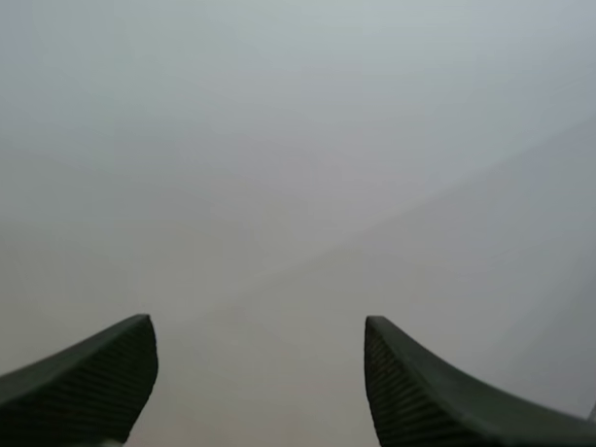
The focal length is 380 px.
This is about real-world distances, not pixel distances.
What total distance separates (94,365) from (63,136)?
32.4 cm

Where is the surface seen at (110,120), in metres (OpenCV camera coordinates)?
(-0.166, -0.091, 0.335)

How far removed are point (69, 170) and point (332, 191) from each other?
0.803 ft

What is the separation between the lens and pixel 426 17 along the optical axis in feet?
1.007

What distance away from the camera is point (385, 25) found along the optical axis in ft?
1.016

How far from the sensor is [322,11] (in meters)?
0.305

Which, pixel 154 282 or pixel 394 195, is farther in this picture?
pixel 154 282

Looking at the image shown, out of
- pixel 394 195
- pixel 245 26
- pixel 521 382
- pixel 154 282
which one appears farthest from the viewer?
pixel 521 382

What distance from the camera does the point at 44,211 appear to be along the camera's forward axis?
365mm

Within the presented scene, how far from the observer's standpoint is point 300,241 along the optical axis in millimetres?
372

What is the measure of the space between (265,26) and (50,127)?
211 millimetres

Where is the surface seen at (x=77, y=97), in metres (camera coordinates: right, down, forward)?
(-0.192, -0.110, 0.329)

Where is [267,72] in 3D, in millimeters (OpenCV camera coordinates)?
(-25, -128, 321)

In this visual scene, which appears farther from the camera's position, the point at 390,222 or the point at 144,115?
the point at 390,222

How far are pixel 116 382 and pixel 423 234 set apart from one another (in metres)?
0.326

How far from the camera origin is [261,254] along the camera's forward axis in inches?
14.86

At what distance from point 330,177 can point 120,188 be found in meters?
0.197

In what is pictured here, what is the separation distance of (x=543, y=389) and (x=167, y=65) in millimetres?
532

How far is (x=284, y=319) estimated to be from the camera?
40.3cm

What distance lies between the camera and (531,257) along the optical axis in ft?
1.244

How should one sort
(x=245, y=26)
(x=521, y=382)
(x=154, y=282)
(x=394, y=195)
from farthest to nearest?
1. (x=521, y=382)
2. (x=154, y=282)
3. (x=394, y=195)
4. (x=245, y=26)

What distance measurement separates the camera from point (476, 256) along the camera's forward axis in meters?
0.378
